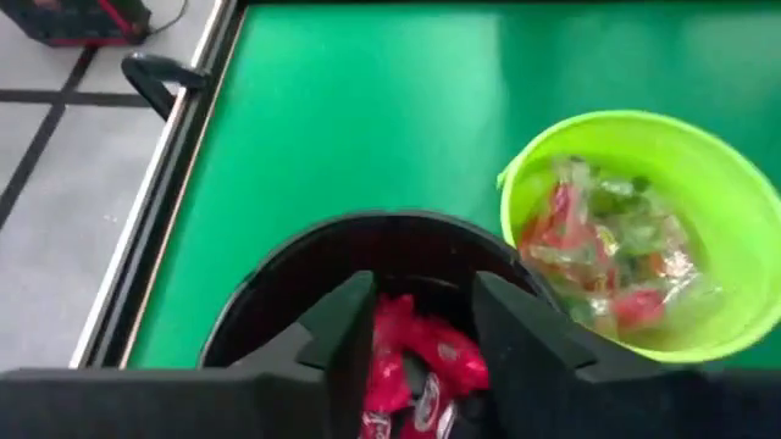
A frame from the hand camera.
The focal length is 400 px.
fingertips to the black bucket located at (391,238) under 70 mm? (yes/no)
no
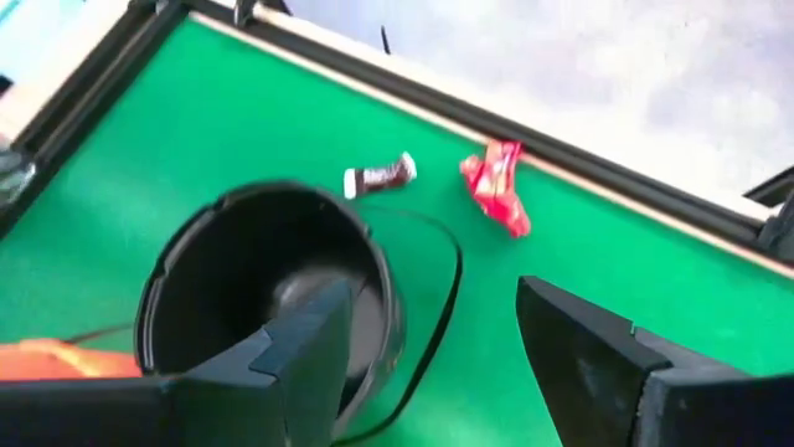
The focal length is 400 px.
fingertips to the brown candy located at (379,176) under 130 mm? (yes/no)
no
